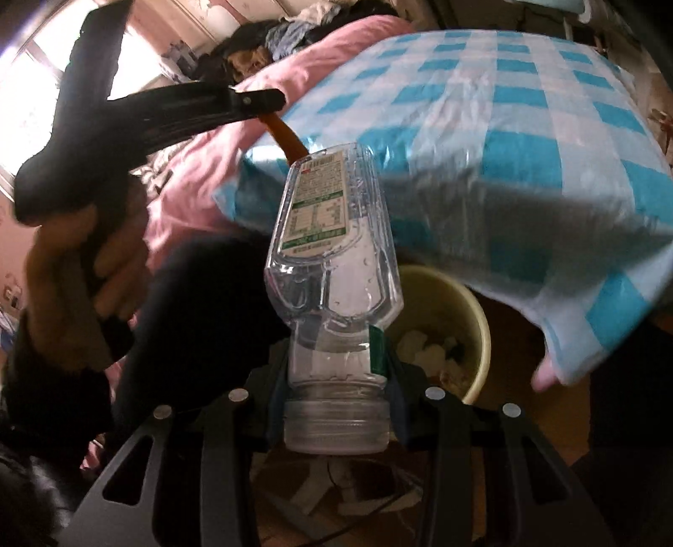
Does the camera see pixel (x=342, y=435) from a shorter distance than pixel (x=455, y=160)?

Yes.

Which has the larger depth value, pixel (x=501, y=140) or pixel (x=355, y=312)?

pixel (x=501, y=140)

What's the spatial distance between pixel (x=342, y=435) and pixel (x=224, y=468) (cm)? Just the number.

4.5

Which of pixel (x=199, y=98) and pixel (x=224, y=468) is at the greater distance from the camera?

pixel (x=199, y=98)

